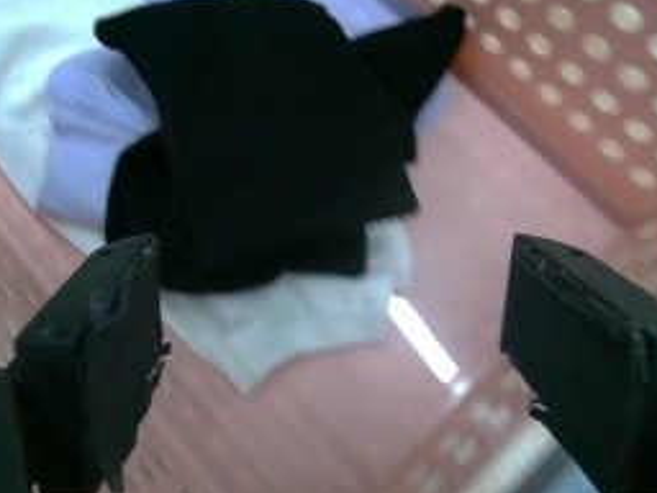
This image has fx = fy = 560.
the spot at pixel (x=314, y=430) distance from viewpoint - 207 mm.
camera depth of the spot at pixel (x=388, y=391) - 212 mm.
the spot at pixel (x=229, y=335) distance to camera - 206 mm.
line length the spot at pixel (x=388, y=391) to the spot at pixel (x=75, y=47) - 188 mm.
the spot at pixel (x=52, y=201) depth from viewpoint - 200 mm.
